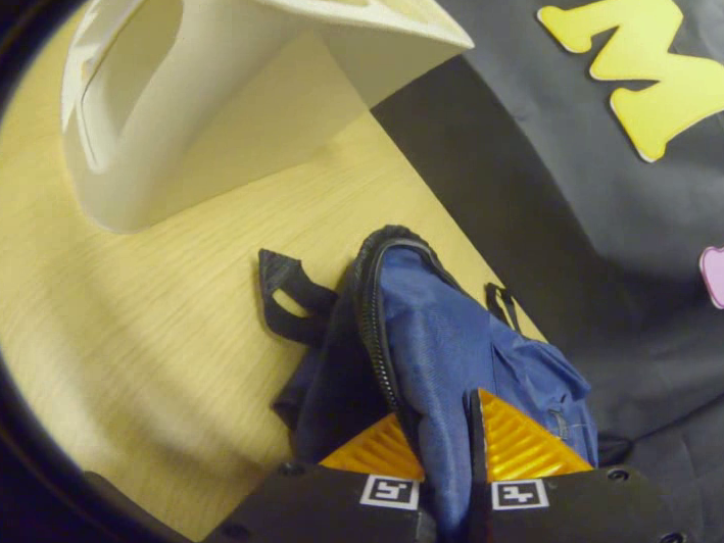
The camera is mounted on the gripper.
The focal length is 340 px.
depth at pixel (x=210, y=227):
182mm
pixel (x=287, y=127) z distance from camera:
164mm
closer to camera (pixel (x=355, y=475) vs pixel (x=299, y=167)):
pixel (x=355, y=475)
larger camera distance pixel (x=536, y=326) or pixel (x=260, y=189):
pixel (x=536, y=326)
